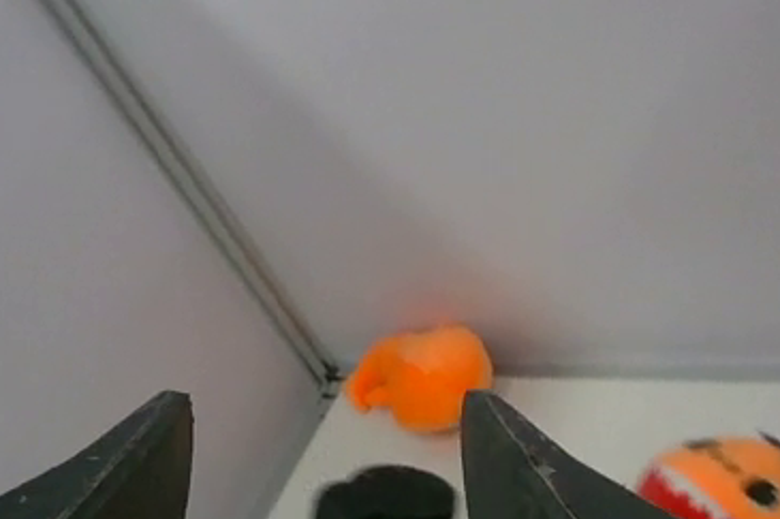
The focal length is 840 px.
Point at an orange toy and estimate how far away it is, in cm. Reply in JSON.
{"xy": [419, 376], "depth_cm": 87.4}
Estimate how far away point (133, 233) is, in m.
0.91
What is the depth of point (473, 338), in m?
0.90
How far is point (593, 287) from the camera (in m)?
0.82
